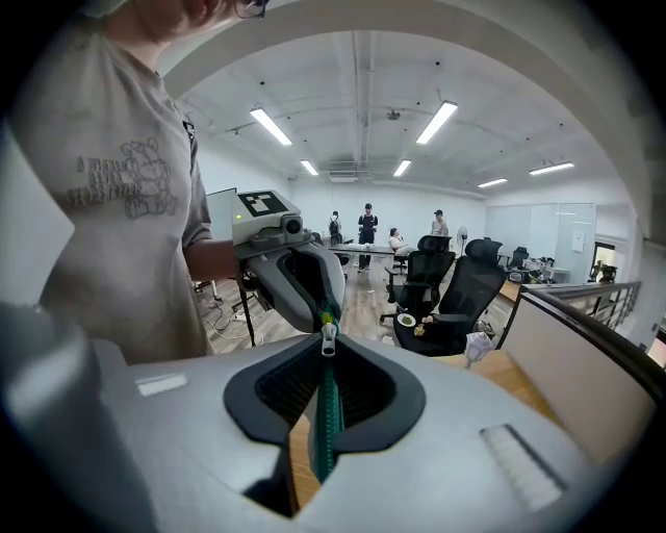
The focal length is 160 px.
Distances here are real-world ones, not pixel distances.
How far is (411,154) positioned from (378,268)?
3.69 meters

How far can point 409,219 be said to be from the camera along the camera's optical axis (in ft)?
16.73

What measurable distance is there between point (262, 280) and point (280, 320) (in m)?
2.18

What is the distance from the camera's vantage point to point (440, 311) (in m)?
1.22

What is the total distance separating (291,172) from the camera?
539.1 cm

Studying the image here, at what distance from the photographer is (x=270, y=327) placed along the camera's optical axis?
189.9 centimetres

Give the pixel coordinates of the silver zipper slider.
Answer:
(328, 335)

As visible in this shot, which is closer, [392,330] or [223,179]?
[392,330]

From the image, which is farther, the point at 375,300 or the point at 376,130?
the point at 376,130

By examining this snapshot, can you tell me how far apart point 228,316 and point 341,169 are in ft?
17.74

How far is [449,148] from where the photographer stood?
10.417 feet

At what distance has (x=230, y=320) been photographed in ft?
6.51

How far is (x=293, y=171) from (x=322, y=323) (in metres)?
6.41

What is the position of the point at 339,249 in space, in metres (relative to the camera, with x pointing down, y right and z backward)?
(-0.219, 0.153, -3.016)

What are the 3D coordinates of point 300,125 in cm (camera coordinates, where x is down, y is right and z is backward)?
(-303.5, -70.8, -285.3)

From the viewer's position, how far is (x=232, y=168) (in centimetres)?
305.8

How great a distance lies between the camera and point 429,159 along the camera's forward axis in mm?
4122
